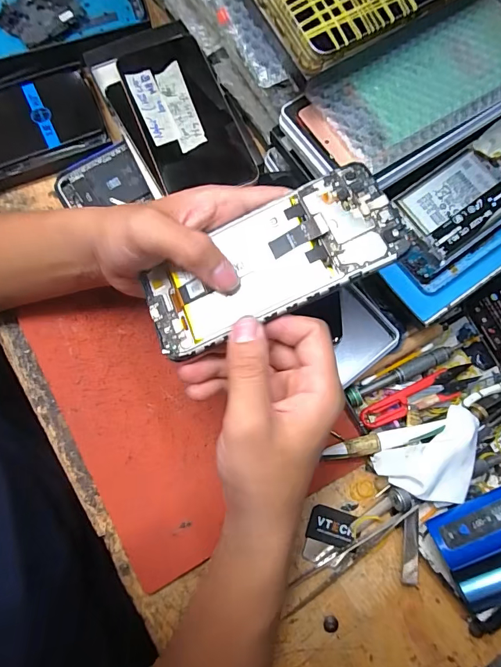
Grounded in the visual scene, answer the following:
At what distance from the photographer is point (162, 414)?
1.068 feet

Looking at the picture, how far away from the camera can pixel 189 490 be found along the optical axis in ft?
1.014

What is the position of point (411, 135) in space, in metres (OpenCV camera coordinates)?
(0.118, -0.142, 0.301)

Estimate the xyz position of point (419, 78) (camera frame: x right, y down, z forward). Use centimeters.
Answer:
(12.7, -18.9, 31.1)

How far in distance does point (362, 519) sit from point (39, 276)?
30.4cm

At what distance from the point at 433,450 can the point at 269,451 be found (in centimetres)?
14.6

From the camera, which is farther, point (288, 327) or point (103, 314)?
point (103, 314)

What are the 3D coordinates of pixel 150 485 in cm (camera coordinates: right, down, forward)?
(-7.9, 12.3, 31.2)

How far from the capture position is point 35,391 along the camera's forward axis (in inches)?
13.14

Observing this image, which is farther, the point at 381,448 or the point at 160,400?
the point at 160,400

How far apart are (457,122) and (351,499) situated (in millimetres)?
296

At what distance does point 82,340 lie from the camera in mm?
341

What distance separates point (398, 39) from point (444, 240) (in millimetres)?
150

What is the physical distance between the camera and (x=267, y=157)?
0.382 m

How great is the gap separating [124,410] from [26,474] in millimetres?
196

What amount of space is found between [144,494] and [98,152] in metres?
0.305

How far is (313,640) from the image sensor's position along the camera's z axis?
285 mm

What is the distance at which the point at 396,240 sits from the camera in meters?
0.236

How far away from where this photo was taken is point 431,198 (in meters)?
0.322

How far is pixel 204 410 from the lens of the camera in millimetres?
325
